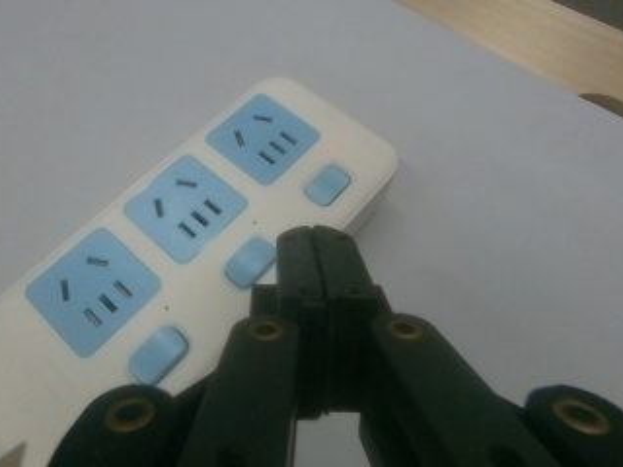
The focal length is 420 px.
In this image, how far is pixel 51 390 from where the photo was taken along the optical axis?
0.399 feet

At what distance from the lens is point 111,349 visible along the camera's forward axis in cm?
12.8

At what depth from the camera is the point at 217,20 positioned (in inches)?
9.36

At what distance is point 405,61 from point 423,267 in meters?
0.12

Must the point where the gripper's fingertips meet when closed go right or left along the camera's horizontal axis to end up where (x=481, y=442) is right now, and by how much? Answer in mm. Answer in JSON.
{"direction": "right", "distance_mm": 21}

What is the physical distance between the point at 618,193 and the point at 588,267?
0.146ft

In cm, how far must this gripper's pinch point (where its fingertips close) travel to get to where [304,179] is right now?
5.6

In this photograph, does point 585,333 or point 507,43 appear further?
point 507,43

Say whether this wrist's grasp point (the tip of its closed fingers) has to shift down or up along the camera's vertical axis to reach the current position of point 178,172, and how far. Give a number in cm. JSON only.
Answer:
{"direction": "up", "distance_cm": 3.0}

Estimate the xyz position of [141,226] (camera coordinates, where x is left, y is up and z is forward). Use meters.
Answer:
(0.061, 0.002, 0.147)

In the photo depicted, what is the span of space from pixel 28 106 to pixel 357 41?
0.18 meters

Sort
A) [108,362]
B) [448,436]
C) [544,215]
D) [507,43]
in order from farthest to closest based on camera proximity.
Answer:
[507,43]
[544,215]
[108,362]
[448,436]

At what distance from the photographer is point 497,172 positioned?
20.8 centimetres

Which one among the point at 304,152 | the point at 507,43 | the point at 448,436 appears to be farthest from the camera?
the point at 507,43

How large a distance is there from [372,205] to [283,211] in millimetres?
39

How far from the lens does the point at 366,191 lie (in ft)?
0.53

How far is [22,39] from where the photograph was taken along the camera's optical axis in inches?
8.66

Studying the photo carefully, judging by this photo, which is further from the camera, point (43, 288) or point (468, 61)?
point (468, 61)

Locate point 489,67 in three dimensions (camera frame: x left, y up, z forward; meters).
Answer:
(-0.096, 0.090, 0.238)

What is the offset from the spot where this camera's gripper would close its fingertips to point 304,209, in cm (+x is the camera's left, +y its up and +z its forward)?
(0.1, 1.5, 4.4)

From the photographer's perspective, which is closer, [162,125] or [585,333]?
[585,333]

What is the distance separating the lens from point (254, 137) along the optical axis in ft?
0.55

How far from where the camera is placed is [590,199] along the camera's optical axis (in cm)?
20.6

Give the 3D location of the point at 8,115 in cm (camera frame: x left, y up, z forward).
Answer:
(15.2, 5.9, 19.8)

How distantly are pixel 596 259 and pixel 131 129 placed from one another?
0.721 feet

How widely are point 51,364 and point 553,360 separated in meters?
0.18

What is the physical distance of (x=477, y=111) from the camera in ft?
0.73
